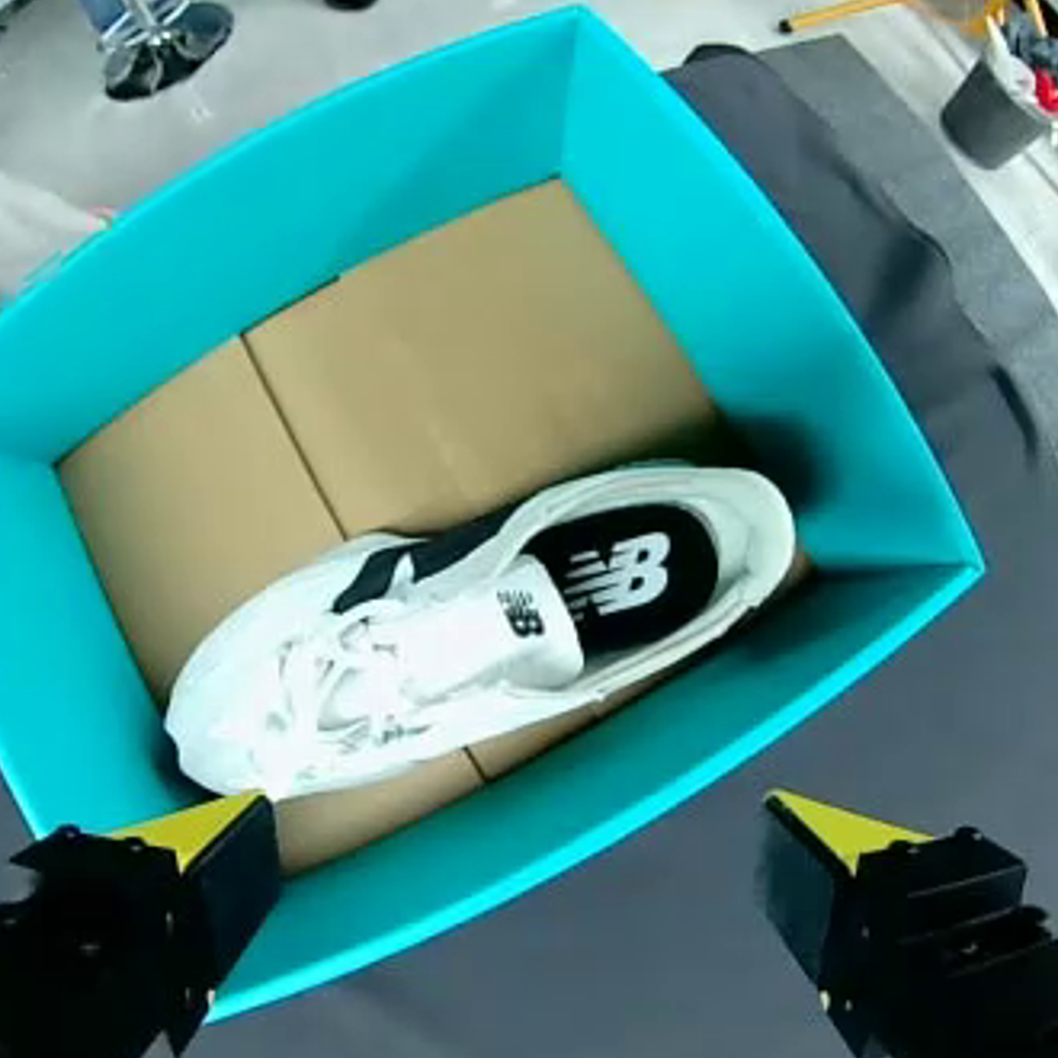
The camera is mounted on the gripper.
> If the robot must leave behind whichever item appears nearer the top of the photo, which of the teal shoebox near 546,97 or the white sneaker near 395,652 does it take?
The white sneaker
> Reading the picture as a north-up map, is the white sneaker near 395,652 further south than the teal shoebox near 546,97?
Yes
